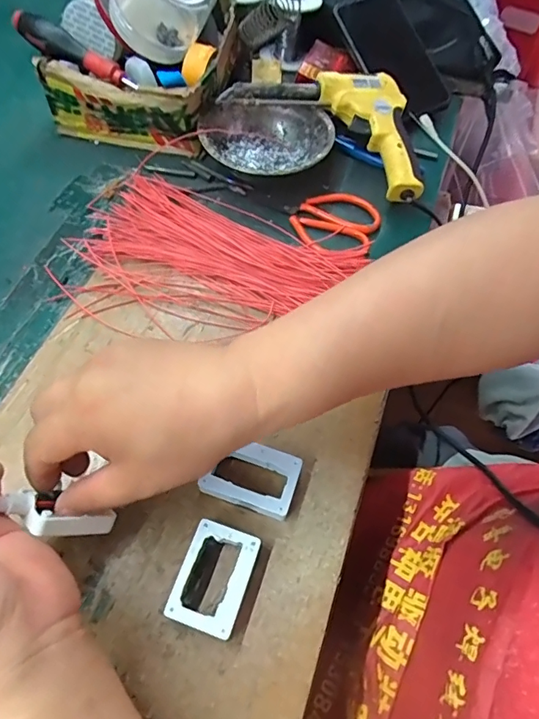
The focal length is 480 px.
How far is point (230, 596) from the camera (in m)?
0.28
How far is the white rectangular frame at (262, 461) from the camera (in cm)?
31.5
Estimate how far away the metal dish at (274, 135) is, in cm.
47.2
